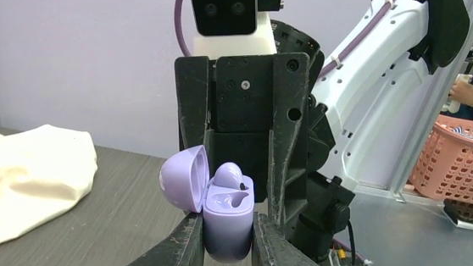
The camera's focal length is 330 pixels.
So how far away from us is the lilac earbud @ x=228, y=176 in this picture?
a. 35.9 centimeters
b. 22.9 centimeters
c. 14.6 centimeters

c.

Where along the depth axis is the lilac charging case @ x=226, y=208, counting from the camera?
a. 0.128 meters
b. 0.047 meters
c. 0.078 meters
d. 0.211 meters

a.

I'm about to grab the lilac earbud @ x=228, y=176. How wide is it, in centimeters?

1.2 centimeters

